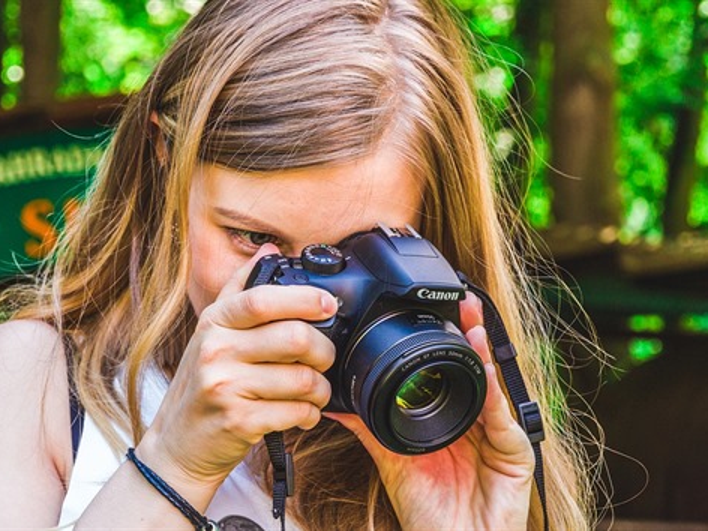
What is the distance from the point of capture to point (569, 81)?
25.8ft

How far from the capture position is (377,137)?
1782mm

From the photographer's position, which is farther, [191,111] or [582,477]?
[582,477]

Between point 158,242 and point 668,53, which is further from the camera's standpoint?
point 668,53

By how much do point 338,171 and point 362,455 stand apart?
20.4 inches

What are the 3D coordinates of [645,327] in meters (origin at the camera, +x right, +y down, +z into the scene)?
(2.04, 0.43, 8.52)

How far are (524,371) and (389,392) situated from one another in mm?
464

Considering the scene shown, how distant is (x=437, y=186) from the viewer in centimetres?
189

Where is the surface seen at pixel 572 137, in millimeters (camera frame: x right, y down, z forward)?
(1408, -828, 7863)

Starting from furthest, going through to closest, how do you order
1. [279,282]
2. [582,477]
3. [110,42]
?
[110,42] > [582,477] > [279,282]

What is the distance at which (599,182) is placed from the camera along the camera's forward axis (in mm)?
7797

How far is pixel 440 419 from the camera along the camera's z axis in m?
1.71

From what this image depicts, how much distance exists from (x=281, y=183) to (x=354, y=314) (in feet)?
0.68

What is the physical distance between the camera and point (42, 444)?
1696mm

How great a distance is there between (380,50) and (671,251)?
432cm

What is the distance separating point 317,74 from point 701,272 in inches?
184

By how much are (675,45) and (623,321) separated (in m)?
3.73

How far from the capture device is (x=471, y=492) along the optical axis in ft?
6.13

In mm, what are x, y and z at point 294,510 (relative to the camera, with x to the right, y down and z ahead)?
(-89, 368, 1819)

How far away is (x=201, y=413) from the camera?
1.56m

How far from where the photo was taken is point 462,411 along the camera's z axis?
170cm

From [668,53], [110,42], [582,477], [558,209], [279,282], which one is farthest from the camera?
[110,42]

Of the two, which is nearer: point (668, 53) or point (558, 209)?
point (558, 209)
